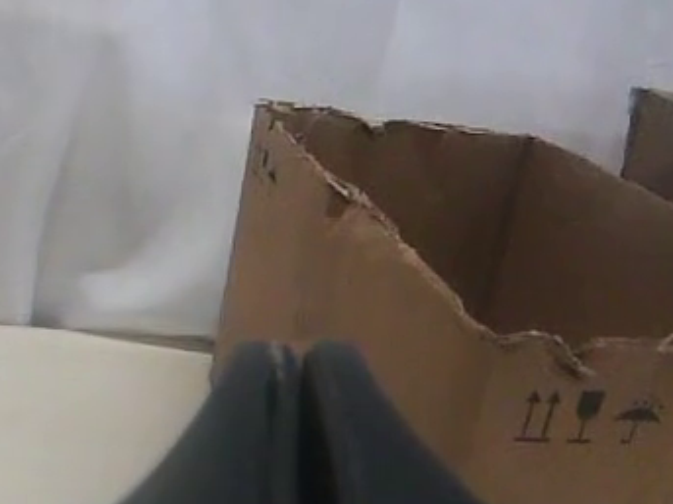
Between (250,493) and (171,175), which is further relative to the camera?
(171,175)

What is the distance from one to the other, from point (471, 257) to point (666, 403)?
1.141ft

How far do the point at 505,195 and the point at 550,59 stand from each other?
4.22 inches

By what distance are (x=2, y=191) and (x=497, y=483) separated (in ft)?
1.383

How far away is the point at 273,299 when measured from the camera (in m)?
0.537

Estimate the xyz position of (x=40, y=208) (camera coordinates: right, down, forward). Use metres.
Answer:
(-0.202, -0.030, 0.654)

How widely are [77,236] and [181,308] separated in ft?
0.297

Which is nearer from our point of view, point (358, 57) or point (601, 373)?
point (601, 373)

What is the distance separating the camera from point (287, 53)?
0.657m

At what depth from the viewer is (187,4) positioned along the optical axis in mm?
628

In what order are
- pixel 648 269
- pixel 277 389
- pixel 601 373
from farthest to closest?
pixel 648 269, pixel 601 373, pixel 277 389

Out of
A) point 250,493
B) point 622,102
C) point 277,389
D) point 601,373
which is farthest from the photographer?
point 622,102

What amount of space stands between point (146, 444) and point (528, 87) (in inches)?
14.50

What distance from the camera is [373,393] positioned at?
0.102 metres

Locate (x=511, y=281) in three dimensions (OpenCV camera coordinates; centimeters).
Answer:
(12.4, 2.1, 69.4)

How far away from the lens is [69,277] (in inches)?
26.97

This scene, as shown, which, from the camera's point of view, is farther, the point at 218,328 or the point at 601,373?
the point at 218,328

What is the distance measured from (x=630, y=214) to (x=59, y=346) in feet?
1.265

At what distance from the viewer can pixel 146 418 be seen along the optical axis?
60.1 centimetres

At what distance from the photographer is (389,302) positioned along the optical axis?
1.286 ft

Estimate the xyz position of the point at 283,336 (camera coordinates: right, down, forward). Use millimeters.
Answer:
(-29, 45, 520)

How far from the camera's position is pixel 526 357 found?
32.9 centimetres

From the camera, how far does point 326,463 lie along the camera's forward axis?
9.0cm
